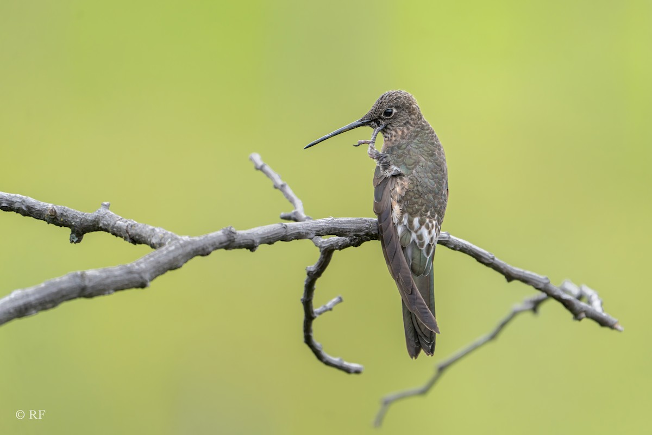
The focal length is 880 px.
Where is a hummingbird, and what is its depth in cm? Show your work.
Location: (407, 206)
Edge pixels: (394, 91), (425, 353)
Span in the image = sqrt((425 - 394)^2 + (353 - 91)^2) = 264 px
Real span: about 14.6 cm
Depth = focal length * real span / span in the image = 880 * 14.6 / 264 = 48.7 cm
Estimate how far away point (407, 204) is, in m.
0.482
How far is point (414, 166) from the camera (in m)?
0.500
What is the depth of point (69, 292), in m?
0.313
